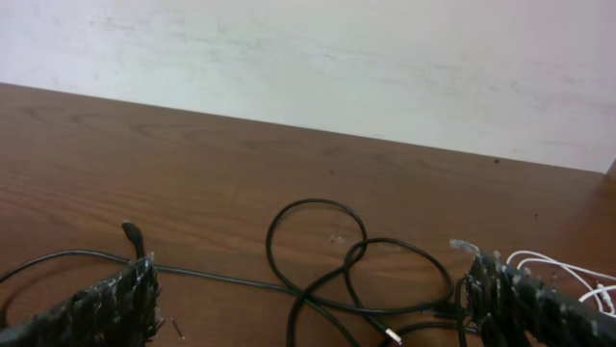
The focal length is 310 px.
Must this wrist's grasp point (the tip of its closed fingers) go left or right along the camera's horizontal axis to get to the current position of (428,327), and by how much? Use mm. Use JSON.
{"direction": "right", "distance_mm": 109}

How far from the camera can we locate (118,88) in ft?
1.980

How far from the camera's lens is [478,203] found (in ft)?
1.511

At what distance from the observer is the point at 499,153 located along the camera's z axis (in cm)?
61.0

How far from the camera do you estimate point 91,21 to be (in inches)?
21.55

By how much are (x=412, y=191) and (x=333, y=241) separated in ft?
0.583

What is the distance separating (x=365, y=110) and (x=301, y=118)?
121 millimetres

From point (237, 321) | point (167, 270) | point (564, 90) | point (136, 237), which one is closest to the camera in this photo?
point (237, 321)

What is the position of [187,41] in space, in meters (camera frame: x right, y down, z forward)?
(-0.208, -0.229, 0.548)

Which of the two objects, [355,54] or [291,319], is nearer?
[291,319]

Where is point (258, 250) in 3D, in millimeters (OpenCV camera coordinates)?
(-49, 82, 327)

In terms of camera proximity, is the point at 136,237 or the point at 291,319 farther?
the point at 136,237

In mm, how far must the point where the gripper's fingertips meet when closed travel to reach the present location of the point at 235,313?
196

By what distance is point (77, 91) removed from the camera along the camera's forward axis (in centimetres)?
61.4

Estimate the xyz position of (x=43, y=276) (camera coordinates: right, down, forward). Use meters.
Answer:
(-0.227, 0.090, 0.269)

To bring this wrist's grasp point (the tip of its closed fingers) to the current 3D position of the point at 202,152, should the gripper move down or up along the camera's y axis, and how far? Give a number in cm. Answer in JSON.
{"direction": "up", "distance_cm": 6.5}

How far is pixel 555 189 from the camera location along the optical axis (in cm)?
53.2

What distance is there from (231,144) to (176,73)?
0.187 meters

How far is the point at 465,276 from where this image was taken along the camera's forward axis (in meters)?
0.330

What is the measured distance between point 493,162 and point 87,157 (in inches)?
26.89

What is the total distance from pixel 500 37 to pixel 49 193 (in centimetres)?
68.4

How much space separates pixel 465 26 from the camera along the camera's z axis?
1.663 feet

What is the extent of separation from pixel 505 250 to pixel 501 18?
1.215 feet

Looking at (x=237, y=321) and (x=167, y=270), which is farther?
(x=167, y=270)

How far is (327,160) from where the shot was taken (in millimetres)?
516

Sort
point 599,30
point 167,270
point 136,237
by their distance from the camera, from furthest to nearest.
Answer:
1. point 599,30
2. point 136,237
3. point 167,270

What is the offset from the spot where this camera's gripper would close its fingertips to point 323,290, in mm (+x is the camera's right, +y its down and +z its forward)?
(18, 76, 198)
